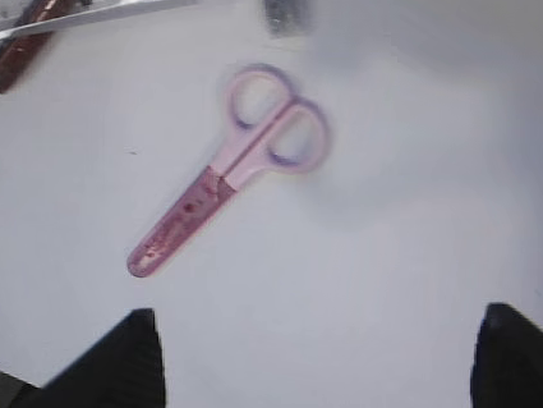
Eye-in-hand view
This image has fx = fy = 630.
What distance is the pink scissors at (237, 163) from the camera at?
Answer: about 29.6 centimeters
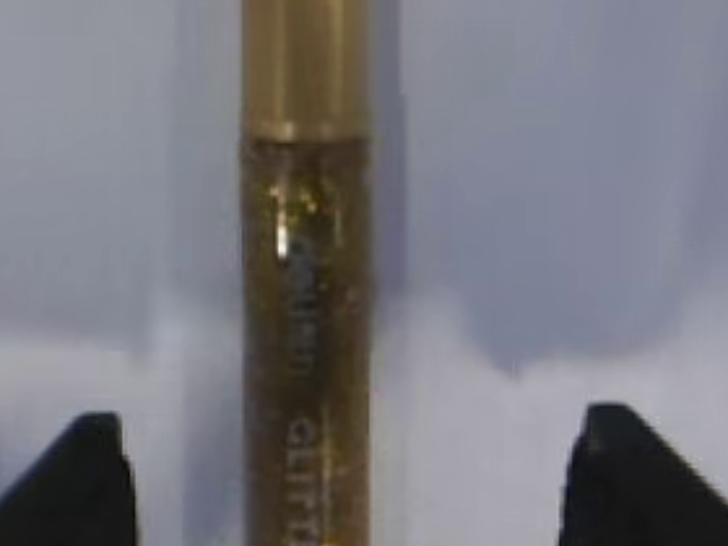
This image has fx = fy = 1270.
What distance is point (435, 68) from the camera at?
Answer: about 13.8 centimeters
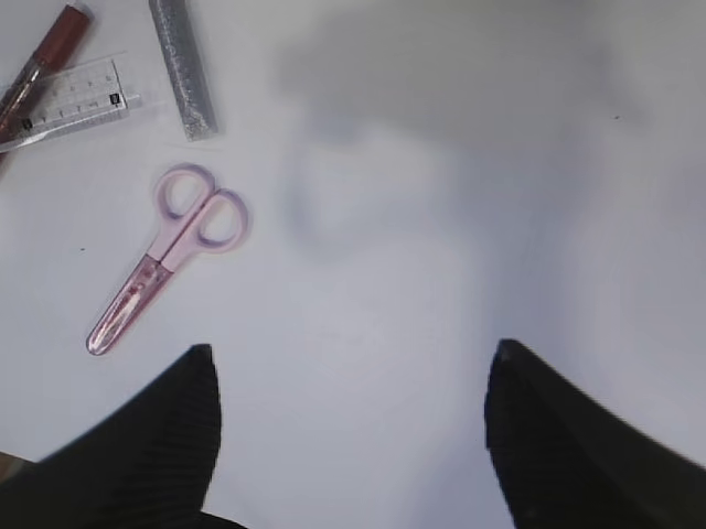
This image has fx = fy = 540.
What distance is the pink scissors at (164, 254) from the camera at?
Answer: about 29.9 centimeters
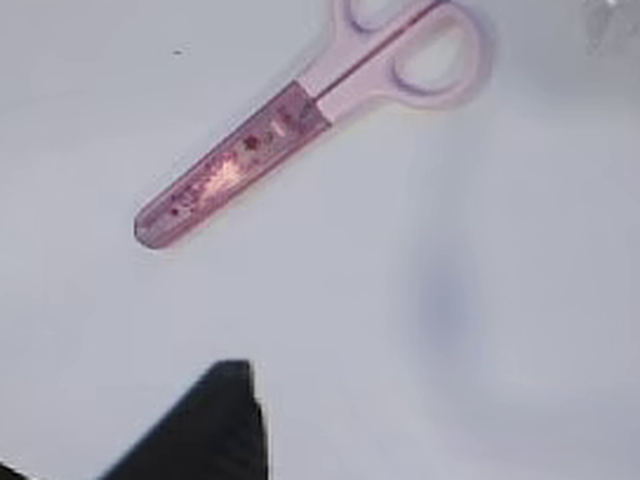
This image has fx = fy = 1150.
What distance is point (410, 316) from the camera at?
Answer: about 35.3 centimeters
